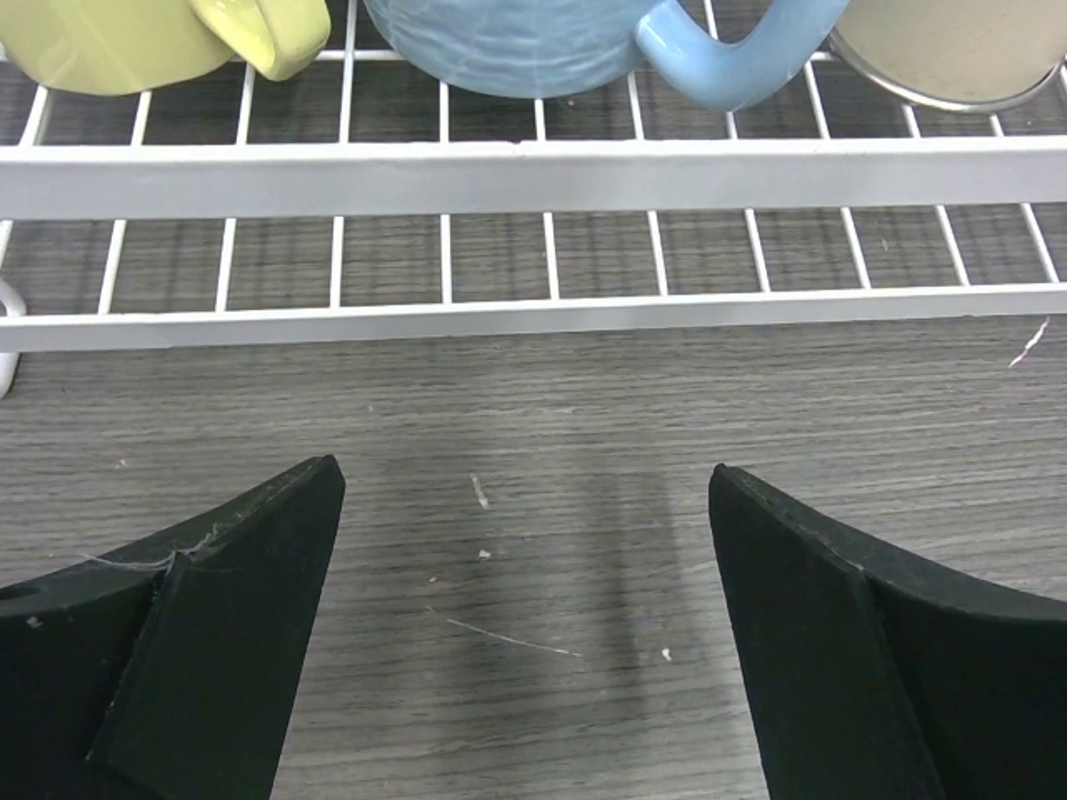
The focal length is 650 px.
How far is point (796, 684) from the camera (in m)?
0.102
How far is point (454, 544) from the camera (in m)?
0.181
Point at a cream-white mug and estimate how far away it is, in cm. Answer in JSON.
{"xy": [946, 54], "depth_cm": 17.2}
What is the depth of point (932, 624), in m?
0.068
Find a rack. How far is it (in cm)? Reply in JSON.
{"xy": [546, 175], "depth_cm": 9.7}
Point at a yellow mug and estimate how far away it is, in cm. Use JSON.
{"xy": [75, 45], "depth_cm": 15.6}
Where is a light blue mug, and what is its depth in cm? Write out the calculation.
Pixel: (509, 49)
Edge pixels: (400, 55), (811, 55)
Apparent size = 811 - 400 = 411 px
Physical size: about 10.4 cm
Depth = focal length * physical size / apparent size = 650 * 10.4 / 411 = 16.4 cm
